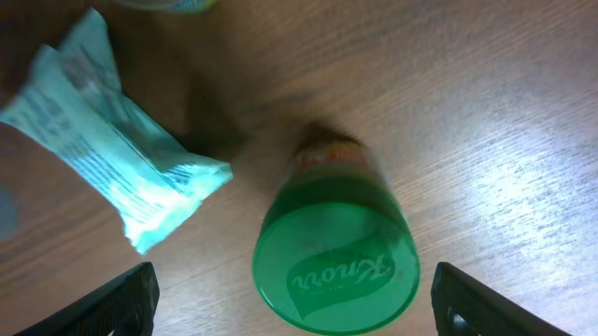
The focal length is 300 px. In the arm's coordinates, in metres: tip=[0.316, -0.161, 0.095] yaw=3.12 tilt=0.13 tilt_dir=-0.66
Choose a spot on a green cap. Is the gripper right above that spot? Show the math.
Green cap: pixel (337, 262)
Where the gripper would land: (302, 239)
Error right in the image ≈ 0.014 m
Error up in the image ≈ -0.010 m
Image right, in the arm's axes = (cos(yaw), sin(yaw)) = (cos(3.12), sin(3.12)) = (-1.000, 0.022)
Image up, in the arm's axes = (-sin(yaw), cos(yaw)) = (-0.022, -1.000)
Move = error right × image right + error up × image up = 0.014 × (-1.000, 0.022) + (-0.010) × (-0.022, -1.000) = (-0.014, 0.010) m
Target = tip + move = (0.316, -0.161) + (-0.014, 0.010) = (0.302, -0.151) m
Distance to move = √((-0.014)² + 0.010²) = 0.017 m
Lined up (within 0.02 m)? 0.017 < 0.02, so yes
